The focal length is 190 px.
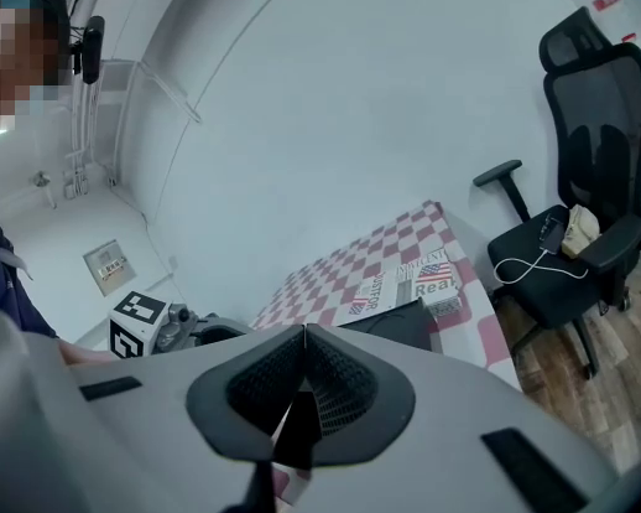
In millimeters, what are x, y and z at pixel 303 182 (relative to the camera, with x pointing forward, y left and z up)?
(932, 86, 388)

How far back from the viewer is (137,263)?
162.9 cm

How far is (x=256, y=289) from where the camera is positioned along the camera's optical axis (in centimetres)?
152.0

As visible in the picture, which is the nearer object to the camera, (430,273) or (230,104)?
(430,273)

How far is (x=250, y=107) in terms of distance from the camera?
79.4cm

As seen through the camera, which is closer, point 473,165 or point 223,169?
point 473,165

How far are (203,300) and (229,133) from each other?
1.942m

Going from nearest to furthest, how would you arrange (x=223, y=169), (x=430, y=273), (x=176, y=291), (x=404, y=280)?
(x=430, y=273)
(x=404, y=280)
(x=223, y=169)
(x=176, y=291)

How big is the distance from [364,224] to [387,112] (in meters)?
0.546

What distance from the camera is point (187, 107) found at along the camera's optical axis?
0.868 m

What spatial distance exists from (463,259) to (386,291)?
0.651 feet

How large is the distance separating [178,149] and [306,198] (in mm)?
1165

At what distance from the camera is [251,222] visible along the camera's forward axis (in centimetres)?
118.1

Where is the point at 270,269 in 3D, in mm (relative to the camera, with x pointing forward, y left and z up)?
(1341, 365, -99)

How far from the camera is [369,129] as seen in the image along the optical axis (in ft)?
2.317

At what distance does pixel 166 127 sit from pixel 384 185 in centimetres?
173.1

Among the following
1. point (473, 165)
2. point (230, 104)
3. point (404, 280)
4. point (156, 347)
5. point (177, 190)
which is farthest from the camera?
point (177, 190)

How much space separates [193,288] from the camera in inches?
78.50

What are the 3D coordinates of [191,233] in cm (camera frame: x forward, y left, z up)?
(149.4, 119.5, 18.7)

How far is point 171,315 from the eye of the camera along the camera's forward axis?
190 millimetres

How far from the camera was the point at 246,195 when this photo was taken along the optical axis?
1088 mm

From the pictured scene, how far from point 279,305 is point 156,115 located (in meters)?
1.875

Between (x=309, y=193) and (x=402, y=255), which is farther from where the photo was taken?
(x=309, y=193)
